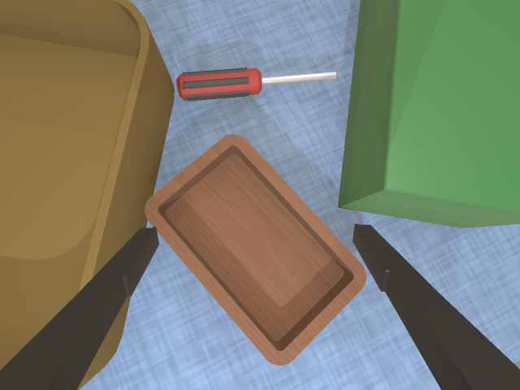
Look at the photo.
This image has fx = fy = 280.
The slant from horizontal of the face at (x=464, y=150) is 0°.
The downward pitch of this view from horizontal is 80°.
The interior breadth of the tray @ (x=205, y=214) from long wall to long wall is 7 centimeters.
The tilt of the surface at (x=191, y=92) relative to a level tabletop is 52°.
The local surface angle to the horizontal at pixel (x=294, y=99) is 0°.
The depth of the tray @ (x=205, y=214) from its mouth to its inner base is 2 centimeters.
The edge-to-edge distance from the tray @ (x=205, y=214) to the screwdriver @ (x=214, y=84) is 4 centimeters.
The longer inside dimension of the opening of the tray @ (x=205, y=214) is 12 centimeters.
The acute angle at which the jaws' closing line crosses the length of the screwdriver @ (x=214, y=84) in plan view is 6°.
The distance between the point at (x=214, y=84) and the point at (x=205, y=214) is 9 centimeters.
